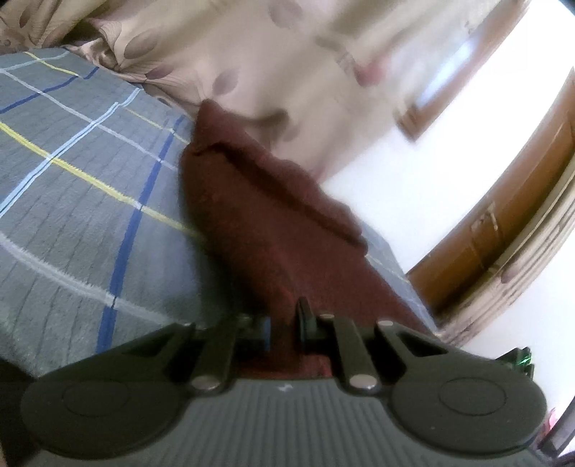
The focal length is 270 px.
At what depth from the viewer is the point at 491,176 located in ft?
2.740

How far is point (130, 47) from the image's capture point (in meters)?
0.331

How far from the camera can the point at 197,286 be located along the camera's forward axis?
204mm

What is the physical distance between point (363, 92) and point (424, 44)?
0.258m

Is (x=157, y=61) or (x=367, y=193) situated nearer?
(x=157, y=61)

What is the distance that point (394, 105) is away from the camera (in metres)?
0.626

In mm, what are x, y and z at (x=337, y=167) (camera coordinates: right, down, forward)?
(144, -193, 707)

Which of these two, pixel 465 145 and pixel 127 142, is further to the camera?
pixel 465 145

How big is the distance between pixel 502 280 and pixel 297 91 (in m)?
1.378

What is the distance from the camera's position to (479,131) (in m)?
0.710

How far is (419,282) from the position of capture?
1.127 m

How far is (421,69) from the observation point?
573 millimetres

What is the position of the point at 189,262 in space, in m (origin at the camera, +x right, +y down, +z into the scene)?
(-0.081, 0.021, 0.216)

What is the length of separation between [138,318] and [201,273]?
3.08 inches

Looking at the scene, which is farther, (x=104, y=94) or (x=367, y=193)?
(x=367, y=193)

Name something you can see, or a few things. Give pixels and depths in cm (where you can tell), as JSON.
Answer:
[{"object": "dark maroon fuzzy cloth", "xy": [266, 223]}, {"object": "grey plaid bed cover", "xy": [72, 187], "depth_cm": 16.9}]

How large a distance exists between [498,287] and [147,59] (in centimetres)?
171.1

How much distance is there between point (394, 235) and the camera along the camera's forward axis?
941 millimetres
